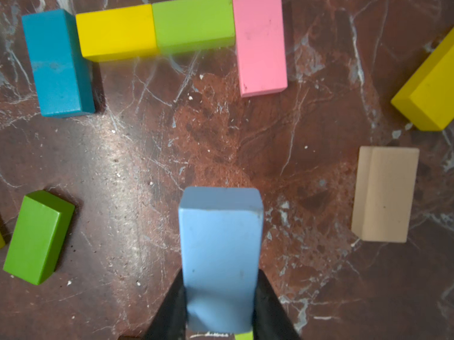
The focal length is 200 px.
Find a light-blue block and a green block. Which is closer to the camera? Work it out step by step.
Light-blue block: at (220, 215), depth ~ 6.7 cm
Green block: at (45, 215), depth ~ 14.4 cm
Depths: 6.7 < 14.4
Answer: light-blue block
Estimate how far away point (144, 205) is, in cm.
15.5
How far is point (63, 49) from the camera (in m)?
0.130
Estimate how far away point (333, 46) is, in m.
0.136
